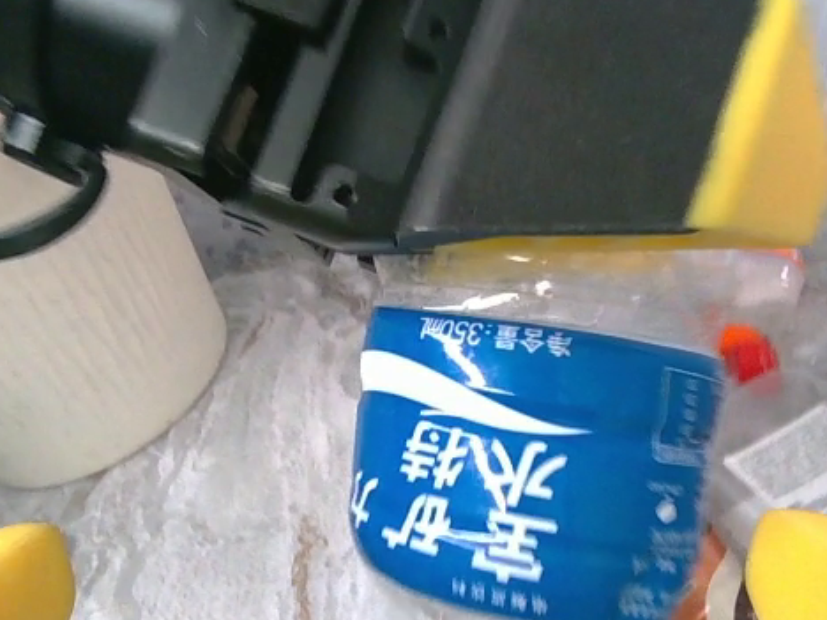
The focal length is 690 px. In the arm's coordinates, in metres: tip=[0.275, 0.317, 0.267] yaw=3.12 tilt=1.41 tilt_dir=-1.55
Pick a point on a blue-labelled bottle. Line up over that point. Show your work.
Blue-labelled bottle: at (541, 476)
Where the gripper would land: (434, 609)
Gap right in the picture ≈ 0.020 m
Gap up in the picture ≈ 0.011 m
Picture right, in the arm's axes = (cos(yaw), sin(yaw)) = (cos(3.12), sin(3.12)) = (-1.000, 0.022)
Picture up, in the arm's axes = (-sin(yaw), cos(yaw)) = (-0.022, -1.000)
Move = gap right × picture right + gap up × picture up = 0.020 × (-1.000, 0.022) + 0.011 × (-0.022, -1.000) = (-0.020, -0.011) m
Goal = tip + move = (0.275, 0.317) + (-0.020, -0.011) = (0.255, 0.306) m
Length of the move = √((-0.020)² + (-0.011)²) = 0.023 m
Lined up before the move (within 0.02 m)? 0.023 ≥ 0.02, so no
